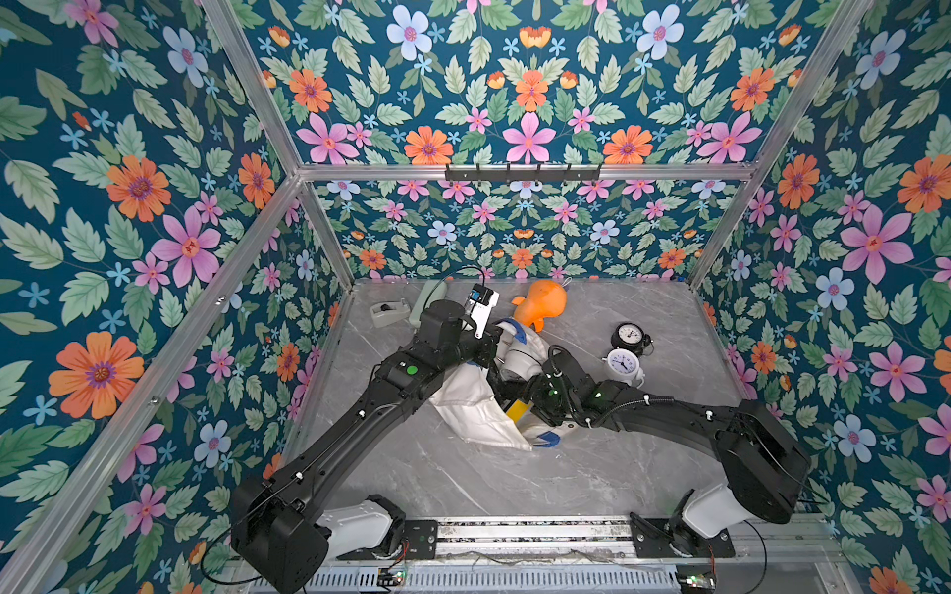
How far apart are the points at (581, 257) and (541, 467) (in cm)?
66.9
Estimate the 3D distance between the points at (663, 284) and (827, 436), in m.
0.598
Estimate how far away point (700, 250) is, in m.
1.171
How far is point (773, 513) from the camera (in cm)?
45.0
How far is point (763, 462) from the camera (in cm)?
44.4
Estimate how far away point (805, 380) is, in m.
0.830
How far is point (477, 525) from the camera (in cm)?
79.0
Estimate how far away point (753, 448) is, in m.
0.448
